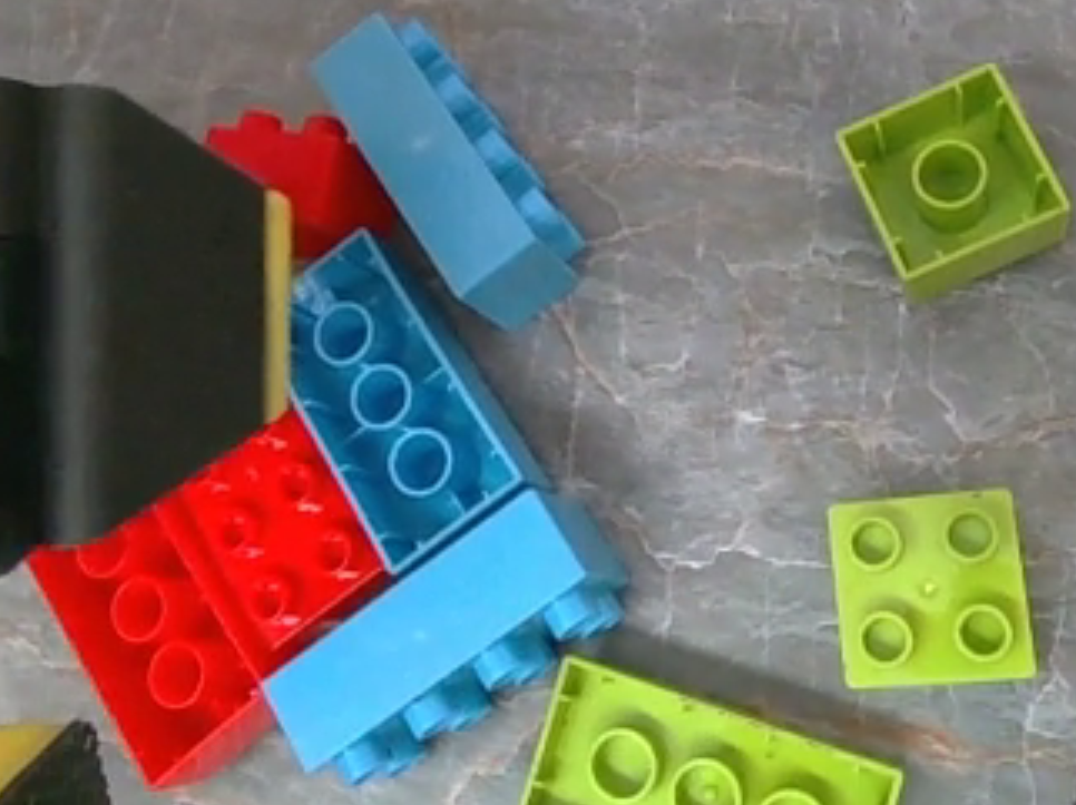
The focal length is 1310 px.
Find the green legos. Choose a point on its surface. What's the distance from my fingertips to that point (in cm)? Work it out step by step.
Where the fingertips would meet: at (590, 784), depth ≈ 9.3 cm
Green legos: at (933, 589), depth ≈ 22.1 cm
Ahead = object depth - fingertip depth = 22.1 - 9.3 = 12.8 cm
Right of the fingertips ≈ 5.9 cm
Down from the fingertips ≈ 1.5 cm
Distance = √(ahead² + right² + down²) = √(12.8² + 5.9² + 1.5²) = 14.2 cm
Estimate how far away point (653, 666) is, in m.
0.25
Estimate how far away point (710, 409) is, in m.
0.26
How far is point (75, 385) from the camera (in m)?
0.16
